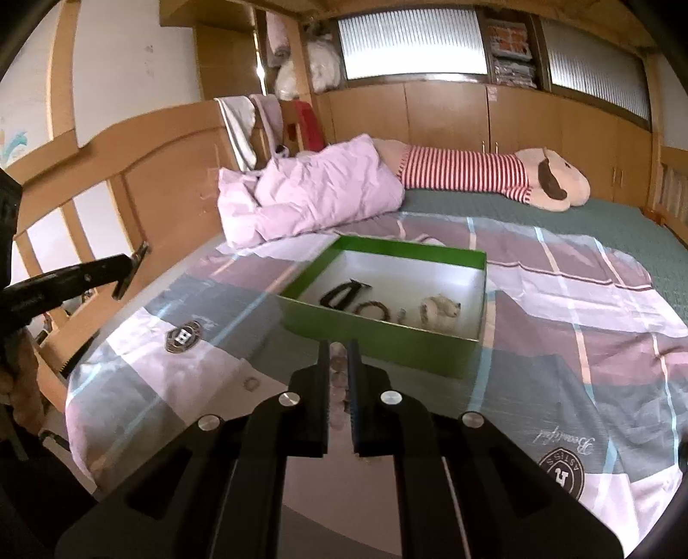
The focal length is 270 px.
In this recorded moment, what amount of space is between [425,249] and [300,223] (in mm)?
367

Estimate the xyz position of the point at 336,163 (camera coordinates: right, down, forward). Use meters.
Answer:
(-0.009, -0.355, 0.752)

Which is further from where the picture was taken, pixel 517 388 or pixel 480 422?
pixel 517 388

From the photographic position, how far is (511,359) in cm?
28.9

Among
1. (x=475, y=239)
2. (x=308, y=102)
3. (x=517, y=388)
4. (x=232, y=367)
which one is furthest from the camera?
(x=308, y=102)

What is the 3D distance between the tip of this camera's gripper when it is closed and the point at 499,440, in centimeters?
8.7

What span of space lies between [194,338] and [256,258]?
0.282 meters

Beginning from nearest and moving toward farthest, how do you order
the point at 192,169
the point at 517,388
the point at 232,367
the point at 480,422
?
the point at 480,422, the point at 517,388, the point at 232,367, the point at 192,169

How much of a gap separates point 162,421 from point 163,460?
0.335m

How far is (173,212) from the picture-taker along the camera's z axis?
23.83 inches

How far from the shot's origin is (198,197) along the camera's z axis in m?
0.674

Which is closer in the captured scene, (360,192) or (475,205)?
(360,192)

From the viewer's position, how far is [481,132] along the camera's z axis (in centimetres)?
93.0

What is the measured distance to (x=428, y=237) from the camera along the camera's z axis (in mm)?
587

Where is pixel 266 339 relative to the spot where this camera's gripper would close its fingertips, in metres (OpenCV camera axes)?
(-0.116, 0.056, 0.269)

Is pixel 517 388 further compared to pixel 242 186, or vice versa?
pixel 242 186

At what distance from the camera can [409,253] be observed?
1.496 ft

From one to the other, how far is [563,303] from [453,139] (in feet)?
3.150

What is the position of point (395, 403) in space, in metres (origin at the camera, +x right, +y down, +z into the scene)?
(0.018, 0.039, 0.077)

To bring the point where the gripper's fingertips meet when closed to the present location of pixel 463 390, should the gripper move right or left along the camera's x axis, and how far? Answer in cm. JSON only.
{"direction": "right", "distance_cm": 14.6}

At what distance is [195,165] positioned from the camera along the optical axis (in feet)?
2.105

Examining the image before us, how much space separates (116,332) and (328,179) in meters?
0.694

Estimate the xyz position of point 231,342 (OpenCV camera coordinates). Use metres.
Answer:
(-0.178, 0.102, 0.400)

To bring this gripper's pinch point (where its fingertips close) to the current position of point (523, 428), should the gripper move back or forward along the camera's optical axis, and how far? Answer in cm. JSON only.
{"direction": "forward", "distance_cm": 7.7}

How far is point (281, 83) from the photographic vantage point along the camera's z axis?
42.96 inches

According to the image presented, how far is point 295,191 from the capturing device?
2.304ft

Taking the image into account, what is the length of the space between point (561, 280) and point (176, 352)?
0.739 m
